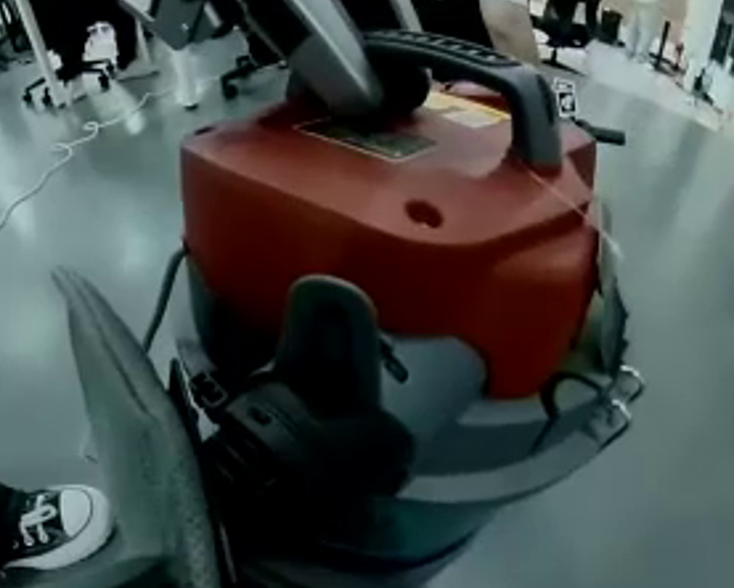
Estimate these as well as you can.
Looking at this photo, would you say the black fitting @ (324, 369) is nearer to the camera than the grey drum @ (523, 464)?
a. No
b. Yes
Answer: b. Yes
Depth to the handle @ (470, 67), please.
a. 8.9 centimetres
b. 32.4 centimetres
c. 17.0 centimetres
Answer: c. 17.0 centimetres
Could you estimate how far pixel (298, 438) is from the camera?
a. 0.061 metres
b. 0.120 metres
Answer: b. 0.120 metres
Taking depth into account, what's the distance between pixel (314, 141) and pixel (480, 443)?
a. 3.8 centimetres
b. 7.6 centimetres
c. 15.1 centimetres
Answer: c. 15.1 centimetres
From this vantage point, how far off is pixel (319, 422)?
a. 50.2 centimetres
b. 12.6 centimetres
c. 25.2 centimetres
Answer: b. 12.6 centimetres
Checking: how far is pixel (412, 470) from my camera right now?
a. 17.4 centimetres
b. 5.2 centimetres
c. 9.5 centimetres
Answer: a. 17.4 centimetres
